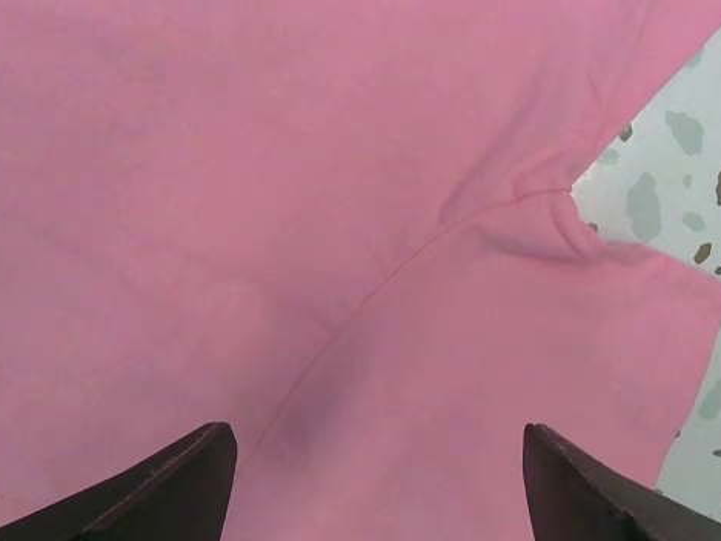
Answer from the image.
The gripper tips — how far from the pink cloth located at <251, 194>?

Roughly 0.116 meters

